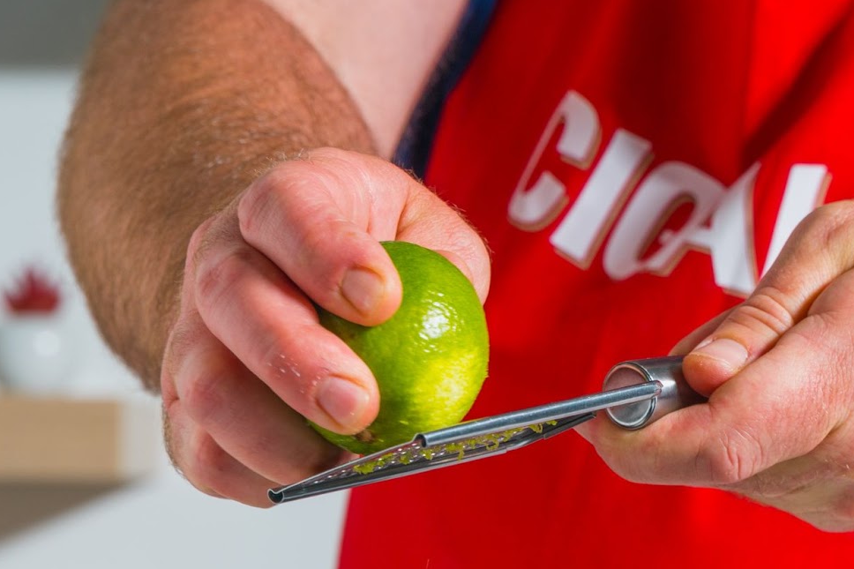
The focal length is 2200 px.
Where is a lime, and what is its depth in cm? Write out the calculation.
Position in the image: (420, 350)
Edges: (389, 446), (445, 260)
Size in pixels = √((445 - 389)² + (446 - 260)²) = 194 px
Actual size ≈ 5.6 cm
Depth = focal length × actual size / size in pixels = 2200 × 5.6 / 194 = 63.5 cm
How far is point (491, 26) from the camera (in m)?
0.960
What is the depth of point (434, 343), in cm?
63.7
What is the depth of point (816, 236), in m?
0.647
